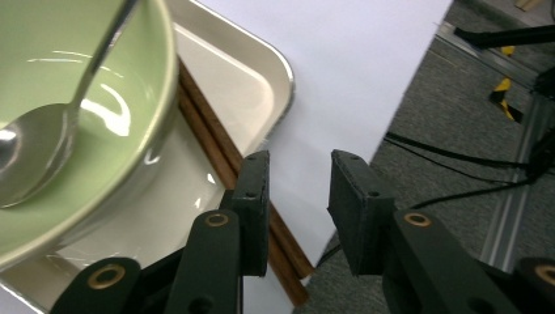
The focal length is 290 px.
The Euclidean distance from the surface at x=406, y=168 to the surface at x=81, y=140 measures 0.866 metres.
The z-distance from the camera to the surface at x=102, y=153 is 0.129 metres.
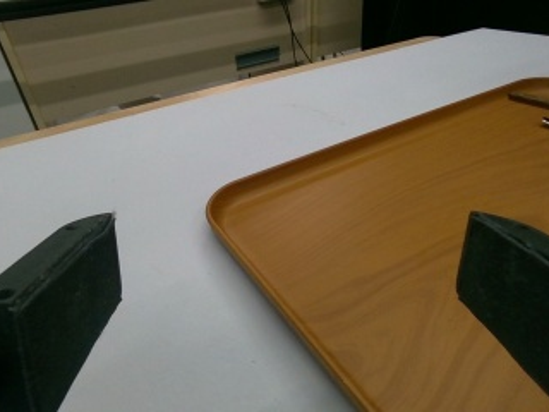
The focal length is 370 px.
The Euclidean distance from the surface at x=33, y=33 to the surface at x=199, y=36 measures 0.551 metres.
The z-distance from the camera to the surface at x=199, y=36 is 1.371 metres.
